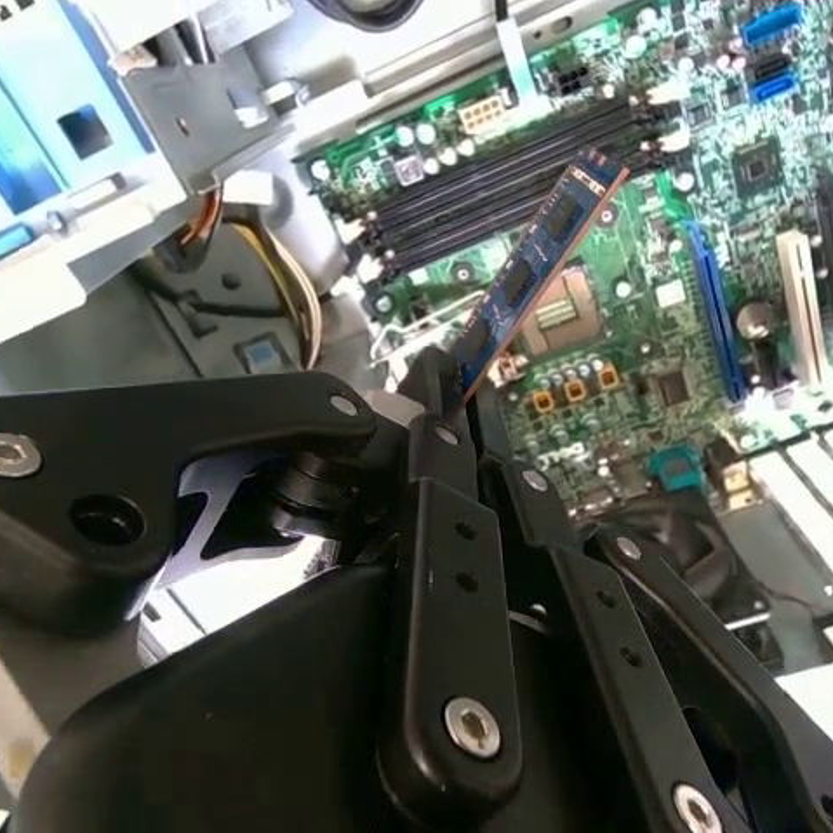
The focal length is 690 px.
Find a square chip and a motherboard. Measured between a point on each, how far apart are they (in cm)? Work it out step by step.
Square chip: pixel (757, 167), depth ~ 32.1 cm
Motherboard: pixel (710, 329), depth ~ 35.9 cm
Gap across the image ~ 7.2 cm
Depth gap = 35.9 - 32.1 = 3.8 cm
Total distance = sqrt(gap across the image**2 + depth gap**2) = sqrt(7.2**2 + 3.8**2) = 8.1 cm
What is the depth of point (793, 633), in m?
0.281
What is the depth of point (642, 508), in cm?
35.0
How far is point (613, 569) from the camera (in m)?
0.100
